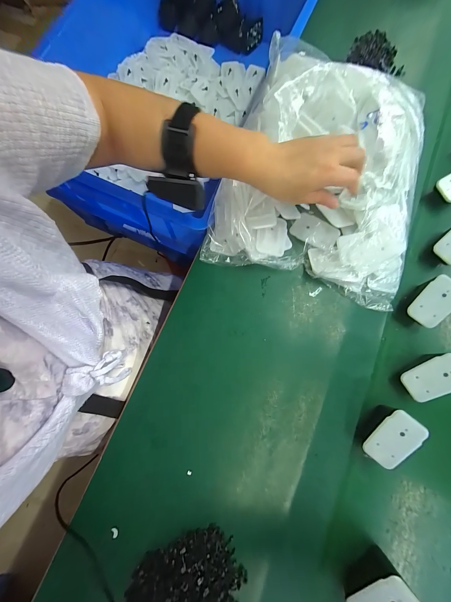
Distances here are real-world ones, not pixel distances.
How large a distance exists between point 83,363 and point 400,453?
371 millimetres

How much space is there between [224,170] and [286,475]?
385 millimetres

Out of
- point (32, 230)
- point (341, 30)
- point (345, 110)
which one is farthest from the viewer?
point (341, 30)

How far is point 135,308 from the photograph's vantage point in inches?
13.69

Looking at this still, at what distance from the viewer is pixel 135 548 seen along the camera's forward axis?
10.22 inches

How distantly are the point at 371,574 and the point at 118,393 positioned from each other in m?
0.36

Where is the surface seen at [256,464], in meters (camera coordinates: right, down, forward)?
(0.040, 0.212, 0.279)

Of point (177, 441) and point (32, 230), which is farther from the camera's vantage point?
point (177, 441)

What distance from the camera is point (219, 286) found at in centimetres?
32.3

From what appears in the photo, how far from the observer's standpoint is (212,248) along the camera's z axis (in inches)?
12.99

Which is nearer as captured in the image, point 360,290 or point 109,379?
point 109,379

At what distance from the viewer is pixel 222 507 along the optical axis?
10.69 inches

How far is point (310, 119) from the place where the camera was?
0.30 meters

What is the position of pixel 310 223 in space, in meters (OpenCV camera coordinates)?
(0.133, -0.121, 0.334)

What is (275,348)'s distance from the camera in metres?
0.31

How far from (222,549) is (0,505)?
24.1cm

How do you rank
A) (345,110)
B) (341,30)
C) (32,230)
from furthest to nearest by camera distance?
(341,30) > (345,110) > (32,230)

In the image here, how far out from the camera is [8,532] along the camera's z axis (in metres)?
0.79

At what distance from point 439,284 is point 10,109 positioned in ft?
1.56

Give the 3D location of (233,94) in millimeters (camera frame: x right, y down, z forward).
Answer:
(19, -464, 485)

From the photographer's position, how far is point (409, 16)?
43.4cm

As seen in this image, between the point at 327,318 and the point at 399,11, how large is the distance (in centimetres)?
65.8
